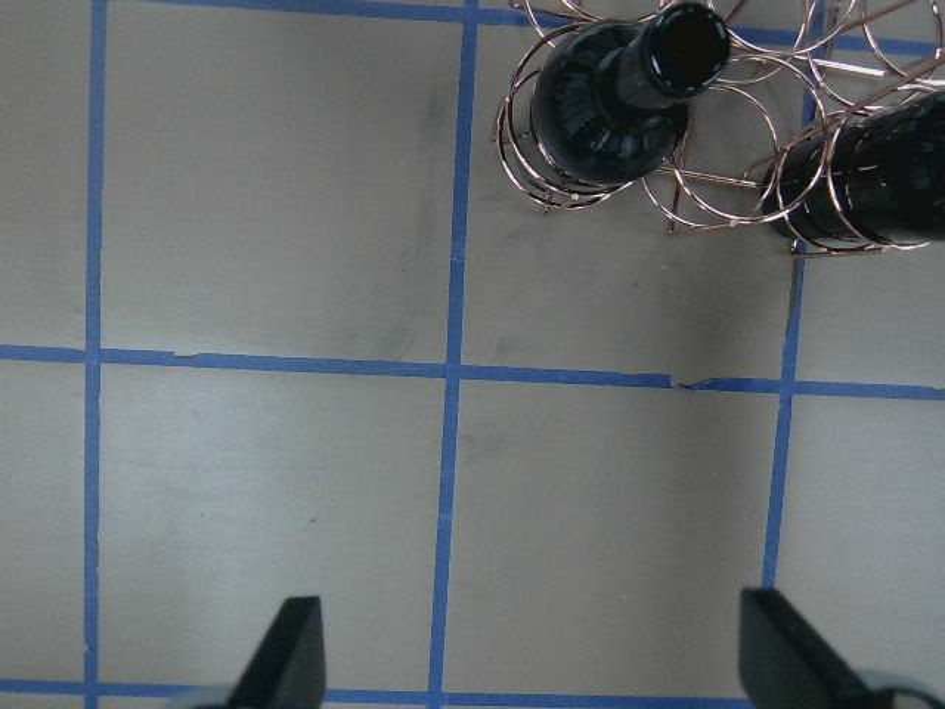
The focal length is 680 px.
> How far is the bottle seen at [614, 84] from where the fingertips are? Round it.
The fingertips are 8 inches from the bottle seen at [614, 84].
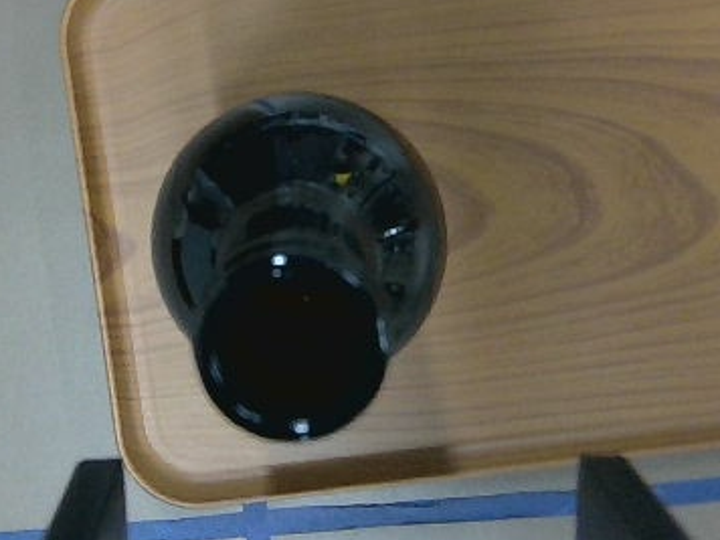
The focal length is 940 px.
> How far is the bottle from where the fingertips are? Round it.
The fingertips are 2 inches from the bottle.
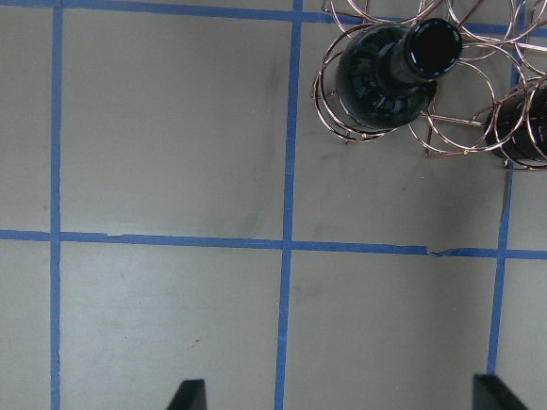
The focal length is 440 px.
> How far is the bottle seen at [390, 67] from where the fingertips are? Round it.
The fingertips are 7 inches from the bottle seen at [390, 67].
